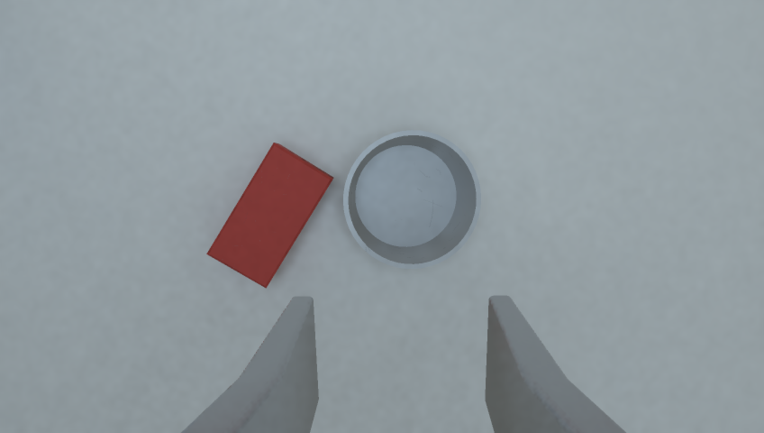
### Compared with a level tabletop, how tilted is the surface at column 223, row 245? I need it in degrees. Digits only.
0

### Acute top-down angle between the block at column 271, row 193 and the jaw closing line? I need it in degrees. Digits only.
57

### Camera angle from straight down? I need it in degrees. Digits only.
8

